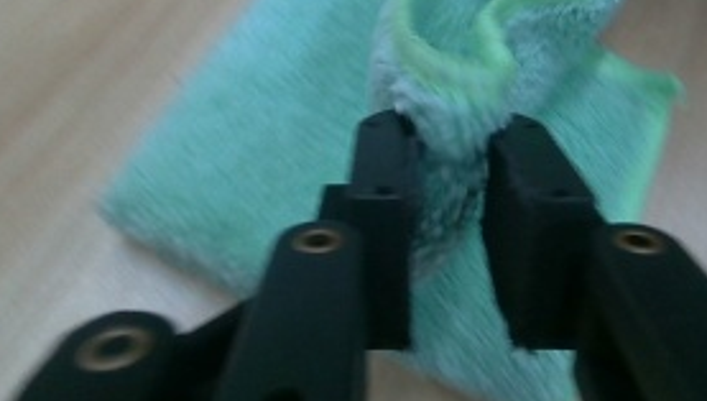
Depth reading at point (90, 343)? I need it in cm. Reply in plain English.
That's 6.5 centimeters.

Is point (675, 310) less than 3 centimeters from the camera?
no

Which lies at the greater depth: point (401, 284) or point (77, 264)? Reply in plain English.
I think point (77, 264).

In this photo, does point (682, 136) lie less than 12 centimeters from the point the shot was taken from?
no

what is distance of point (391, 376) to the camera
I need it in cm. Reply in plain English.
Its depth is about 14.5 centimeters.

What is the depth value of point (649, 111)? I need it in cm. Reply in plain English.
Close to 17.0 centimeters.

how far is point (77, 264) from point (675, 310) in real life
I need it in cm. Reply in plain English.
roughly 13.7 centimeters

